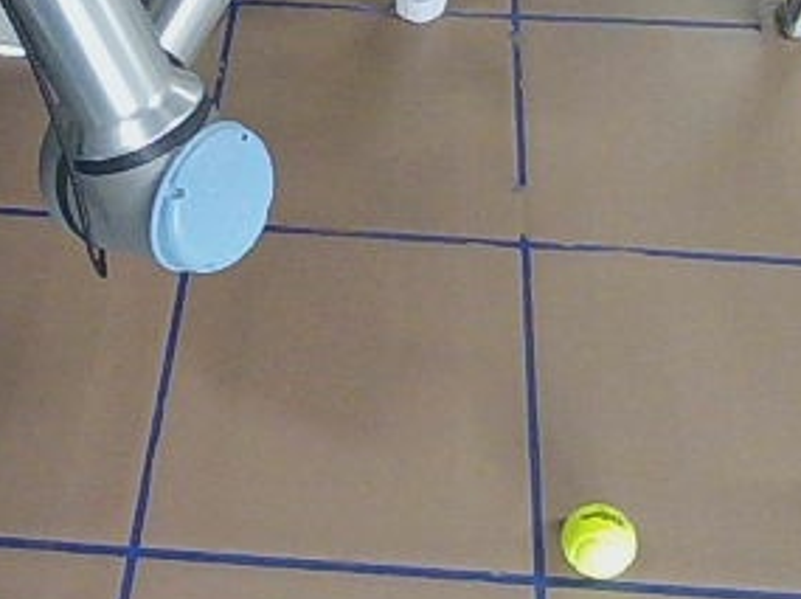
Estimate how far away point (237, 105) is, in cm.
135.9
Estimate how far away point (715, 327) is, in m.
1.17
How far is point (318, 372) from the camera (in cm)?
113.2
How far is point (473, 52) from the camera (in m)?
1.42
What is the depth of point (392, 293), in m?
1.19
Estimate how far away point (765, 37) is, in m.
1.43
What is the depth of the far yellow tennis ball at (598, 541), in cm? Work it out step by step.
Edge pixels: (572, 515), (624, 567)
True span ~ 6.8 cm
Span in the image = sqrt((624 - 572)**2 + (567 - 515)**2) = 74 px
Focal length ~ 1040 px
Distance = focal length * true span / span in the image = 1040 * 6.8 / 74 = 95.6 cm
